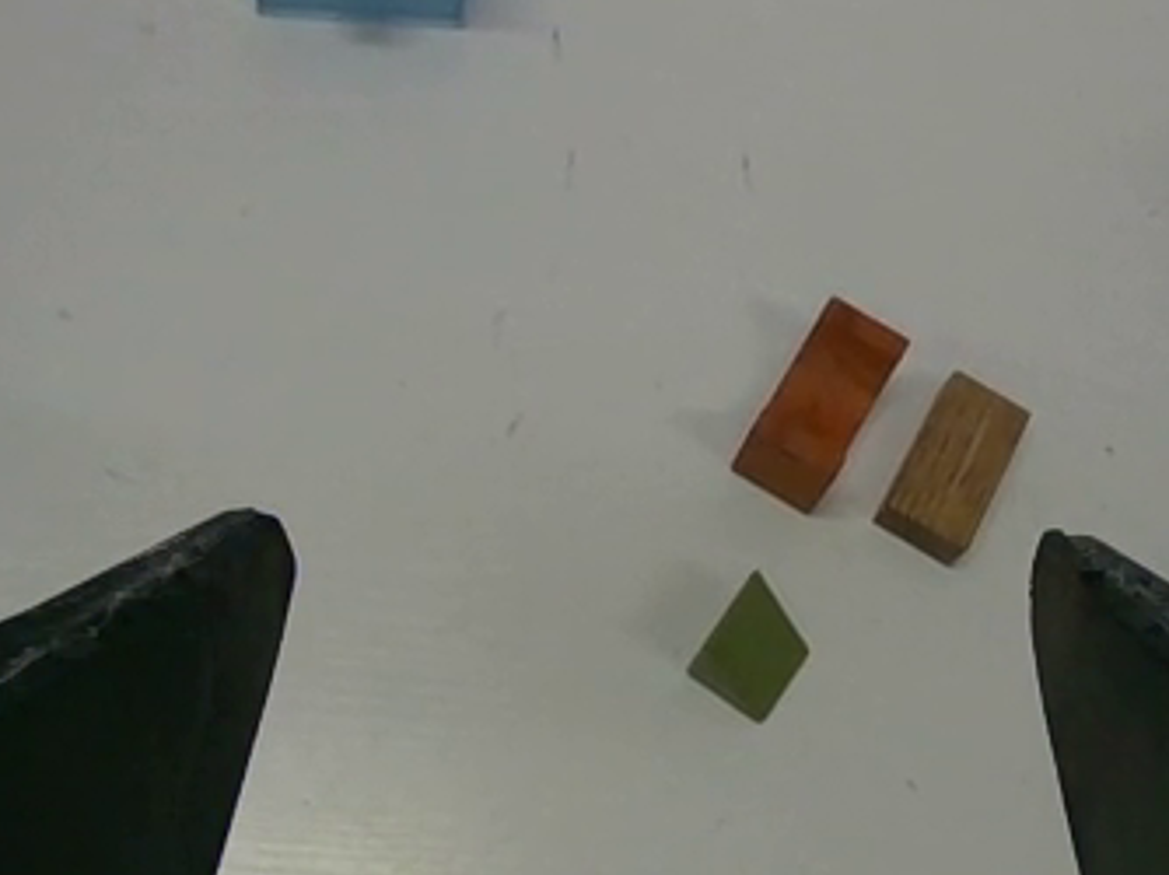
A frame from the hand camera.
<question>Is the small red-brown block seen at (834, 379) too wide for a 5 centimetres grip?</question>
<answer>No</answer>
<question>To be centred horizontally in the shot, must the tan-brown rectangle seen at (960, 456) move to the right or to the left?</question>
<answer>Left</answer>
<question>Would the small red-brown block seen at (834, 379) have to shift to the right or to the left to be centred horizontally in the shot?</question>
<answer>Left</answer>
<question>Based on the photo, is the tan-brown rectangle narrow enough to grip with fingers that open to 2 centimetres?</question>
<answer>No</answer>
